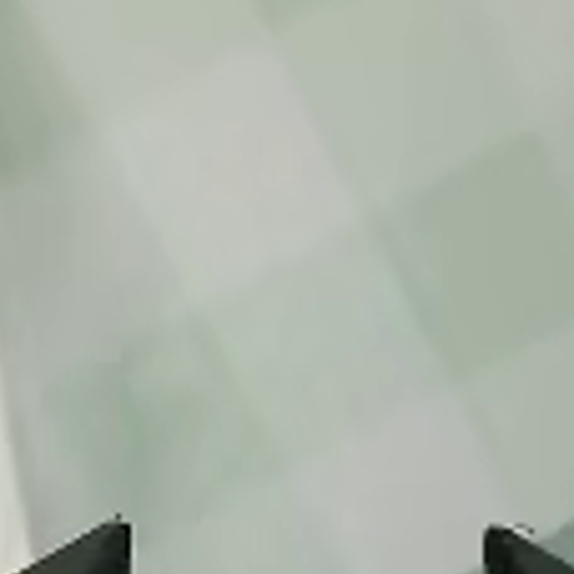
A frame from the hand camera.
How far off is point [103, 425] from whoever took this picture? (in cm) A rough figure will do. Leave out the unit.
26

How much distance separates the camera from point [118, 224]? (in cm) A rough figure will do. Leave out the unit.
25

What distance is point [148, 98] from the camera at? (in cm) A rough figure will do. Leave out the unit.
24

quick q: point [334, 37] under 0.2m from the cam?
No.

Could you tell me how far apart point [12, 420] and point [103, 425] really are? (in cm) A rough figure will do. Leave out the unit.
2

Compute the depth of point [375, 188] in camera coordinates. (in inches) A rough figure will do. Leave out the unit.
10

